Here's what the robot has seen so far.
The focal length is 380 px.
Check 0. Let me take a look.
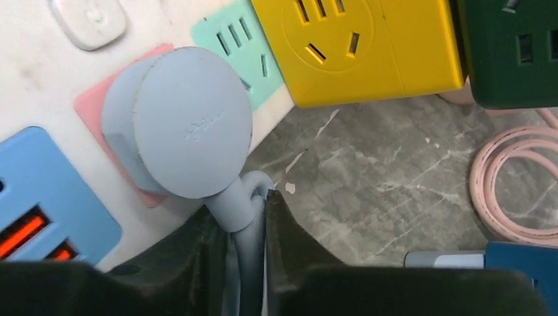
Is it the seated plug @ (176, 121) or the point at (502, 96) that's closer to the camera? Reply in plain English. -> The seated plug @ (176, 121) is nearer.
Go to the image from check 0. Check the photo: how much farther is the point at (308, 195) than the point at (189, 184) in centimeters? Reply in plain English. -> by 14.7 cm
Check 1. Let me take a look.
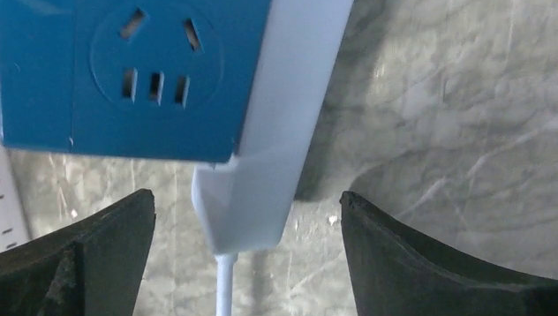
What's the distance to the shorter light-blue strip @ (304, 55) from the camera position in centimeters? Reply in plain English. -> Roughly 10.7 cm from the viewpoint.
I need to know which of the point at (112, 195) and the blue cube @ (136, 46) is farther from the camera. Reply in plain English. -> I'd go with the point at (112, 195).
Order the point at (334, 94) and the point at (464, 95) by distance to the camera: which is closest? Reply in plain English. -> Should be the point at (464, 95).
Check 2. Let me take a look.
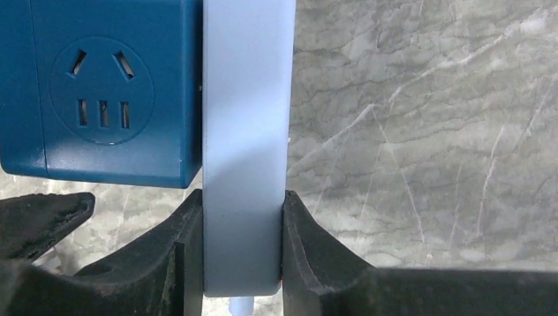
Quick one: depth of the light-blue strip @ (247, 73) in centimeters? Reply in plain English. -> Roughly 11.0 cm from the viewpoint.
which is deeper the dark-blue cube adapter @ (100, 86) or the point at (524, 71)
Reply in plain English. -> The point at (524, 71) is farther.
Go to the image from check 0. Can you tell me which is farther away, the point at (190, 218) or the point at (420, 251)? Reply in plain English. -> Looks like the point at (420, 251).
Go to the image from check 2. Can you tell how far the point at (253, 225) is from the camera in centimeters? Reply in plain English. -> Estimated at 12.4 cm.
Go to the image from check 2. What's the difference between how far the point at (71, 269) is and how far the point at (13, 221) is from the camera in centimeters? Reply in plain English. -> The point at (71, 269) is farther by 15.1 cm.
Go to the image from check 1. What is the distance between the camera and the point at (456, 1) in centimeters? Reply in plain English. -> Maybe 11.8 cm.
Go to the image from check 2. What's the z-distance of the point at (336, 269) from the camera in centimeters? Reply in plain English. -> Looks like 7.5 cm.
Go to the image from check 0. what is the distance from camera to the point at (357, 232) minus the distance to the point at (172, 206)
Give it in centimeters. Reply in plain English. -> By about 14.3 cm.
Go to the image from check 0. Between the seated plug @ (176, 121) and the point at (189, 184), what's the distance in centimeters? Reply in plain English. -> Looks like 1.4 cm.
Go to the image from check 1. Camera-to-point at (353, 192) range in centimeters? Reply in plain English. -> Approximately 14.0 cm.
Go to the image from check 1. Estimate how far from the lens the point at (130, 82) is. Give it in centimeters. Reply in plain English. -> Roughly 9.1 cm from the viewpoint.
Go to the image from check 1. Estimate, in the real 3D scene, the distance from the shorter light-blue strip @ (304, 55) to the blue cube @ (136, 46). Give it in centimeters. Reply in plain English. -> 4.5 cm
